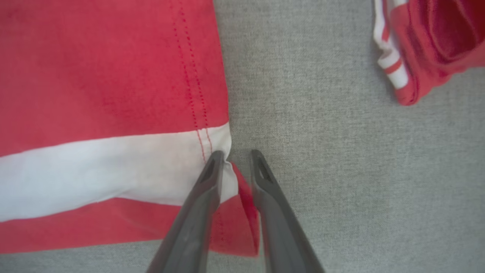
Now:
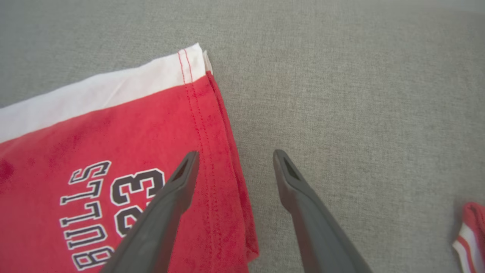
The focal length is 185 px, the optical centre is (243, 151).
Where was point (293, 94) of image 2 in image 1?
out of view
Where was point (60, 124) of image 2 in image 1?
out of view
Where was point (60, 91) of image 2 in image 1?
out of view
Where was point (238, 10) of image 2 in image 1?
out of view
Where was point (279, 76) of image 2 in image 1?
out of view
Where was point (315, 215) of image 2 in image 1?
on the gripper
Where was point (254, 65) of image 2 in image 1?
out of view
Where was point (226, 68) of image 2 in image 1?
out of view
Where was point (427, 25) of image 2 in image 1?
out of view
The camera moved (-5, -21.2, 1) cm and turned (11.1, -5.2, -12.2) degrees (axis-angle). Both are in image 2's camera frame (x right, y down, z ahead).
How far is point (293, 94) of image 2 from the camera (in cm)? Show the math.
In image 1: out of view, so can't triangulate
Depth by eye ≈ 13.6 cm
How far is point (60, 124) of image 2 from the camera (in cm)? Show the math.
In image 1: out of view, so can't triangulate
Depth by eye ≈ 12.8 cm
